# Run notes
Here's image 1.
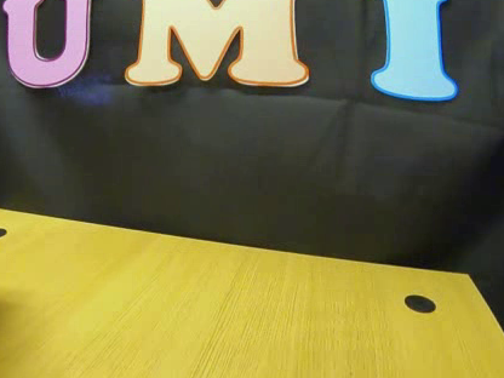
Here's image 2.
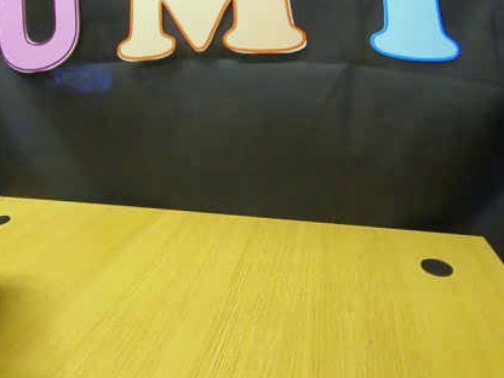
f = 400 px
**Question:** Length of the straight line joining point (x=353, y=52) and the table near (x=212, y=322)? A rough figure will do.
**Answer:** 56cm

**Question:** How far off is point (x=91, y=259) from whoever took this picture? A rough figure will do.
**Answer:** 58cm

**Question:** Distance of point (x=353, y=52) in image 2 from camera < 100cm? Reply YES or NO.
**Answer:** YES

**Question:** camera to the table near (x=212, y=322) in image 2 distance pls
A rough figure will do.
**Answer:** 44cm

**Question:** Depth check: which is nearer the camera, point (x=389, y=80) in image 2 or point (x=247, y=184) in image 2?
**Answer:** point (x=389, y=80) in image 2

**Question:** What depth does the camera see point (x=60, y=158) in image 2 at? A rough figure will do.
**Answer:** 83cm

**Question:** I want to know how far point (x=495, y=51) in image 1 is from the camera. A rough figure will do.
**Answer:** 63cm

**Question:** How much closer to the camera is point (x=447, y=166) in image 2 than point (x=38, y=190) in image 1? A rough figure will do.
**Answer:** 17cm

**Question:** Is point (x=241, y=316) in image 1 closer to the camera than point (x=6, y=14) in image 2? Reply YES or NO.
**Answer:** YES

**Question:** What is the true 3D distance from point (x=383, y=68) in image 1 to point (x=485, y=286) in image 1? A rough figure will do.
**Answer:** 54cm

